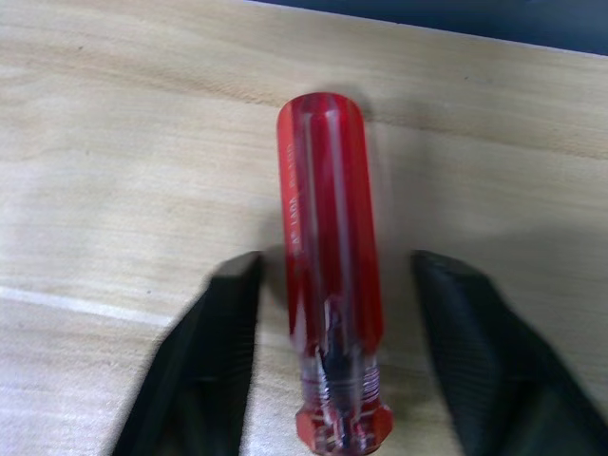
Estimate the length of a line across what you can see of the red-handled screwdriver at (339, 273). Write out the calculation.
Actual span: about 2.4 cm
Edges: (286, 279), (378, 270)
Apparent span = sqrt((378 - 286)^2 + (279 - 270)^2) = 92 px
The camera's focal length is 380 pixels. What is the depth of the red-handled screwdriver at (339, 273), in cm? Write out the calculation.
Depth = focal length * actual span / apparent span = 380 * 2.4 / 92 = 9.9 cm
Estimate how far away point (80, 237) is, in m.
0.108
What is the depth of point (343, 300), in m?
0.091
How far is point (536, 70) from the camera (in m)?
0.117
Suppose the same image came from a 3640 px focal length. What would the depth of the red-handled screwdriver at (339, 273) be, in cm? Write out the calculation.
Depth = focal length * actual span / apparent span = 3640 * 2.4 / 92 = 95.0 cm
